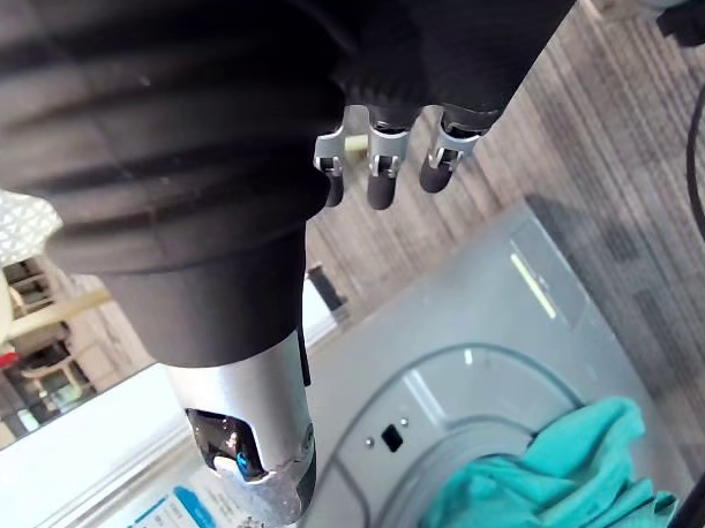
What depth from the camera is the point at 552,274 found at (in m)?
0.51

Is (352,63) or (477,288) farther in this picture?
(477,288)

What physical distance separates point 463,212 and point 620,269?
0.23m

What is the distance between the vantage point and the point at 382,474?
0.851 feet

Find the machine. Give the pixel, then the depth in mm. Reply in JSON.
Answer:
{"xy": [480, 339], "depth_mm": 375}

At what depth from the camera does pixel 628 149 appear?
1.423ft

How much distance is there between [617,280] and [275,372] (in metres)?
0.57

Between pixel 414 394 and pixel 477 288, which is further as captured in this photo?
pixel 477 288

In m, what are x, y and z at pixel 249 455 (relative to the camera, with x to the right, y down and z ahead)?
(-0.021, 0.039, 0.069)

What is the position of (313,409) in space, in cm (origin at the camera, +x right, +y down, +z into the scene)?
(-2.9, 10.6, 24.8)

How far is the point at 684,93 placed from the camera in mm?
385

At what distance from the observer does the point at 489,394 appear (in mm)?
350

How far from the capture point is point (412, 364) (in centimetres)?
31.0

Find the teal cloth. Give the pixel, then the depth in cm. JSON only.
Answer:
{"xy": [538, 477], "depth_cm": 32.6}

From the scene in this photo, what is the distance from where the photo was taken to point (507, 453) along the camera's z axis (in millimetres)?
334

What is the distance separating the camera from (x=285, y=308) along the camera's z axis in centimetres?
6.5

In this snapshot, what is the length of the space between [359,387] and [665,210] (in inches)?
17.11

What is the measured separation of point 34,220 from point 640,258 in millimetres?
962

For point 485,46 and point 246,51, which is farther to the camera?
point 485,46
